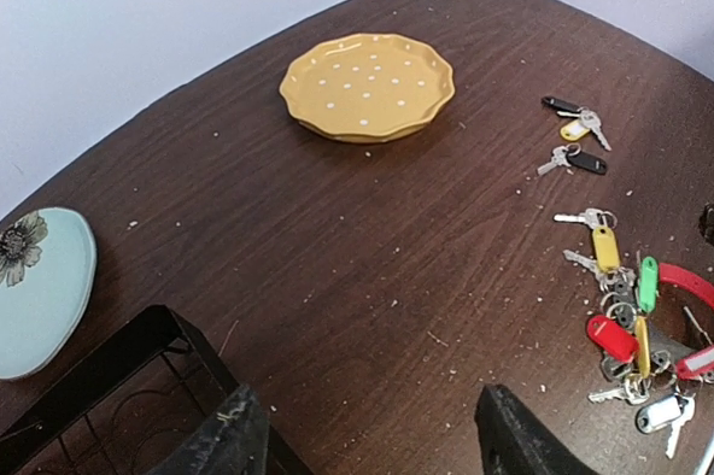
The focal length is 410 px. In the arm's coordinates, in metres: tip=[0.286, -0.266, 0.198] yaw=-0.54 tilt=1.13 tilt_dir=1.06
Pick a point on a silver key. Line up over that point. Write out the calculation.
Silver key: pixel (688, 411)
Where the gripper would land: (388, 453)
Offset right in the image ≈ 0.241 m
Offset up in the image ≈ -0.005 m, ignoring height (the point only appears above the landing spot because of the viewpoint)
Image right, in the arm's axes = (cos(yaw), sin(yaw)) = (cos(-0.54), sin(-0.54)) = (0.858, -0.514)
Image up, in the arm's axes = (-sin(yaw), cos(yaw)) = (0.514, 0.858)
Move = offset right * image right + offset up * image up = 0.241 * (0.858, -0.514) + (-0.005) * (0.514, 0.858) = (0.204, -0.128) m
Goal = tip + move = (0.286, -0.266) + (0.204, -0.128) = (0.490, -0.394) m
Distance to move = sqrt(0.204^2 + (-0.128)^2) = 0.241 m
Lined up before the move (within 0.02 m)? 0.241 >= 0.02, so no
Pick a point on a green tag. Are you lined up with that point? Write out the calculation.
Green tag: pixel (648, 282)
Where the gripper would land: (388, 453)
Offset right in the image ≈ 0.226 m
Offset up in the image ≈ 0.111 m
Image right, in the arm's axes = (cos(yaw), sin(yaw)) = (cos(-0.54), sin(-0.54)) = (0.858, -0.514)
Image up, in the arm's axes = (-sin(yaw), cos(yaw)) = (0.514, 0.858)
Move = offset right * image right + offset up * image up = 0.226 * (0.858, -0.514) + 0.111 * (0.514, 0.858) = (0.251, -0.021) m
Goal = tip + move = (0.286, -0.266) + (0.251, -0.021) = (0.537, -0.287) m
Distance to move = sqrt(0.251^2 + (-0.021)^2) = 0.252 m
Lined up (within 0.02 m)? 0.252 >= 0.02, so no
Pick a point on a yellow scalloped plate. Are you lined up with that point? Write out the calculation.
Yellow scalloped plate: pixel (363, 88)
Where the gripper would land: (388, 453)
Offset right in the image ≈ -0.022 m
Offset up in the image ≈ 0.367 m
Image right, in the arm's axes = (cos(yaw), sin(yaw)) = (cos(-0.54), sin(-0.54)) = (0.858, -0.514)
Image up, in the arm's axes = (-sin(yaw), cos(yaw)) = (0.514, 0.858)
Move = offset right * image right + offset up * image up = -0.022 * (0.858, -0.514) + 0.367 * (0.514, 0.858) = (0.170, 0.326) m
Goal = tip + move = (0.286, -0.266) + (0.170, 0.326) = (0.456, 0.060) m
Distance to move = sqrt(0.170^2 + 0.326^2) = 0.368 m
Lined up (within 0.02 m)? 0.368 >= 0.02, so no
